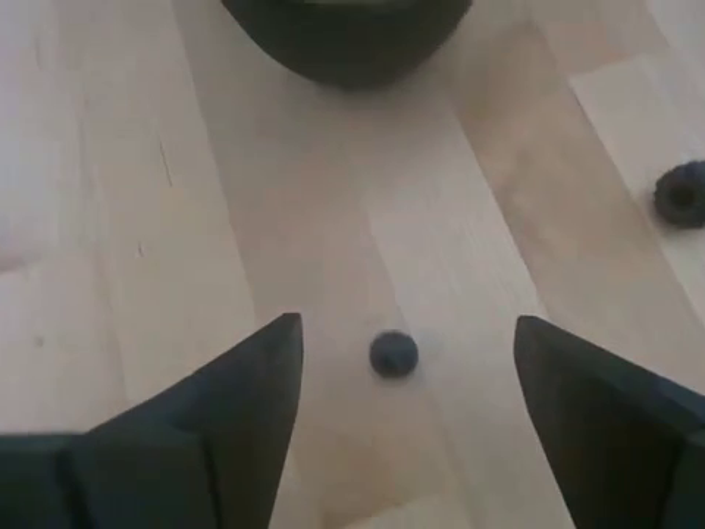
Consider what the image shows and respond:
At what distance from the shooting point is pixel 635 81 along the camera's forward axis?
0.18 m

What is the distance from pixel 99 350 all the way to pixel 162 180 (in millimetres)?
64

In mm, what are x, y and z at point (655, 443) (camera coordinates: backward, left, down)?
(-61, -40, 24)

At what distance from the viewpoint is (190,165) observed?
18.0 centimetres

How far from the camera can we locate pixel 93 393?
156 mm

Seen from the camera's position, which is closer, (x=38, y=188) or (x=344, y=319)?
(x=344, y=319)

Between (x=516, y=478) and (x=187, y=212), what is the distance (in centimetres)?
14.2

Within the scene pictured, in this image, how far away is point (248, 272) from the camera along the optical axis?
16.6 centimetres

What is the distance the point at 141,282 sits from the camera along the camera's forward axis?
0.547 ft

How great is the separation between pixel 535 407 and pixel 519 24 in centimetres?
16.6

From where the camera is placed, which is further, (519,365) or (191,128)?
(191,128)

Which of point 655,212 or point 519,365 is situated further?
point 655,212

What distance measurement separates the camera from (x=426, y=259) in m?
0.17

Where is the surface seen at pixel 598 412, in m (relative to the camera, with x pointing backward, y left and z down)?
(-0.073, -0.039, 0.023)

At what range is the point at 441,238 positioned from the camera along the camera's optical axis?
16.7 cm

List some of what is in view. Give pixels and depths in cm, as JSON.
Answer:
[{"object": "tiny dark berry", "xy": [394, 353], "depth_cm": 15.3}, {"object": "bigger dark berry", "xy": [696, 191], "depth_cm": 15.3}]

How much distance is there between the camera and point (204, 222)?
0.567 feet

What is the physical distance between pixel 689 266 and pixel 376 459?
0.12m
